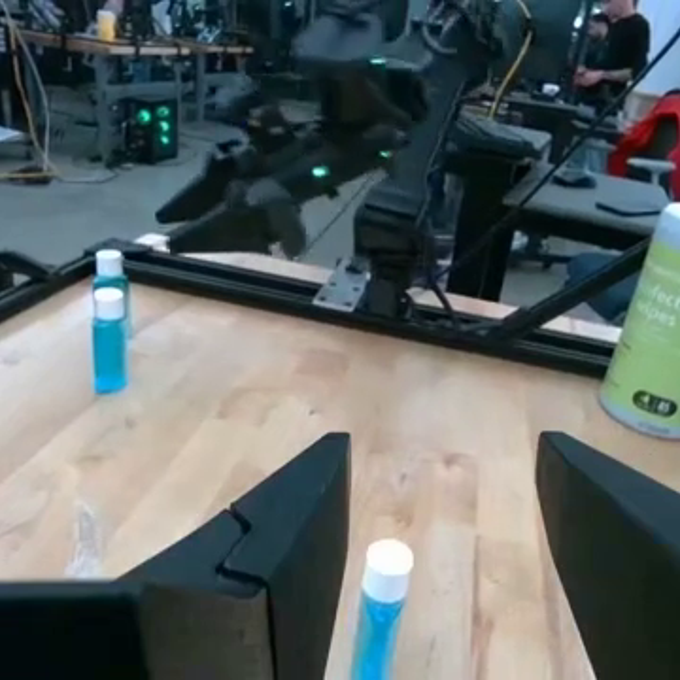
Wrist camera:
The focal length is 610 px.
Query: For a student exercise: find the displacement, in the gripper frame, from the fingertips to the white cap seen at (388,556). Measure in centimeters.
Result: left by 1.0cm, down by 14.2cm, forward by 14.8cm
